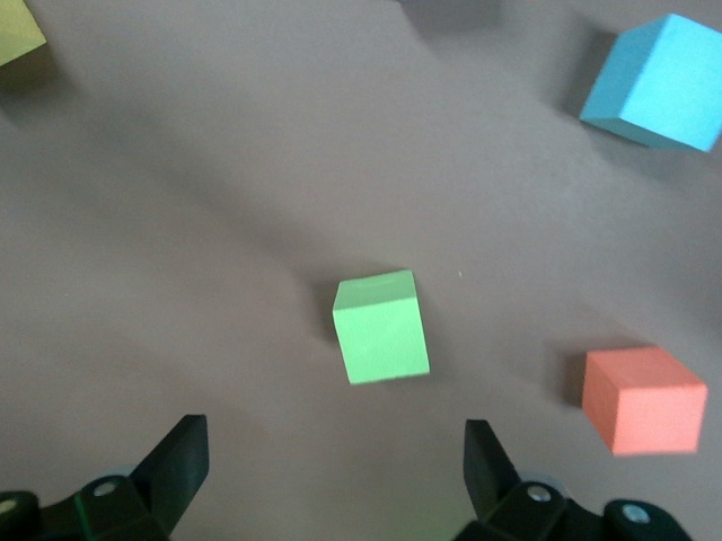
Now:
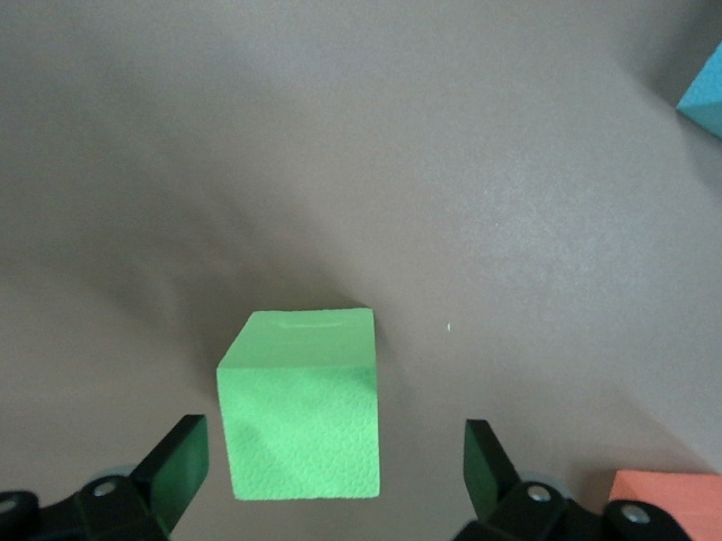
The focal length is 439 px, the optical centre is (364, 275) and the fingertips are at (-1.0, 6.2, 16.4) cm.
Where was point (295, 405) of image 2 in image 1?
[376, 325]
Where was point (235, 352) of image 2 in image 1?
[338, 301]
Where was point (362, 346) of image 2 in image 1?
[408, 290]
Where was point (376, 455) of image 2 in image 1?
[424, 348]
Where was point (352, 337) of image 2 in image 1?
[401, 286]
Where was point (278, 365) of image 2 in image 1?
[363, 305]
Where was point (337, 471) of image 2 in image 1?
[404, 359]
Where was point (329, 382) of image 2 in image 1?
[393, 311]
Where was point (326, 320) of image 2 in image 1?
[384, 279]
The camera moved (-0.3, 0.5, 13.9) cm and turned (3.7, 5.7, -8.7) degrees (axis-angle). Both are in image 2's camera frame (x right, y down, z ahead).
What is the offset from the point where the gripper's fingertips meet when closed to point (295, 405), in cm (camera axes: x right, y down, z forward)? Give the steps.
In image 1: (376, 325)
Lens distortion: small
Without the rotation = (376, 325) rotated by (-3.7, -5.7, 8.7) degrees = (322, 352)
Disparity in y = 352 - 405 = -53 px
Pixels from centre = 352 - 275 = 77 px
Depth = (focal length · move down - pixels from centre · move ahead) / disparity = (439 · 0.5 - 77 · 13.9) / (-53) = (219.5 - 1070.3) / (-53) = -850.8 / (-53) = 16.1 cm
Right of the camera = (x - centre x) · depth / focal length = (295 - 364) · 16.1 / 439 = -2.5 cm
Down from the camera = (y - centre y) · depth / focal length = (405 - 275) · 16.1 / 439 = 4.8 cm
From the fingertips = (right, down, depth) - fingertips = (-2.5, 4.8, 16.1) - (-1.0, 6.2, 16.4) = (-1.5, -1.4, -0.3) cm
Between the fingers? maybe
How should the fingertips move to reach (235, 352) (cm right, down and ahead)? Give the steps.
In image 1: (338, 301)
Lens distortion: small
Without the rotation = (338, 301) rotated by (-3.7, -5.7, 8.7) degrees = (288, 322)
Disparity in x = 288 - 235 = 53 px
Pixels from centre = 288 - 364 = -76 px
Depth = (focal length · move right - pixels from centre · move ahead) / disparity = (439 · (-0.3) - (-76) · 13.9) / 53 = (-131.7 - (-1056.4)) / 53 = 924.7 / 53 = 17.4 cm
Right of the camera = (x - centre x) · depth / focal length = (235 - 364) · 17.4 / 439 = -5.1 cm
Down from the camera = (y - centre y) · depth / focal length = (352 - 275) · 17.4 / 439 = 3.1 cm
From the fingertips = (right, down, depth) - fingertips = (-5.1, 3.1, 17.4) - (-1.0, 6.2, 16.4) = (-4.1, -3.1, 1.0) cm
Between the fingers? no
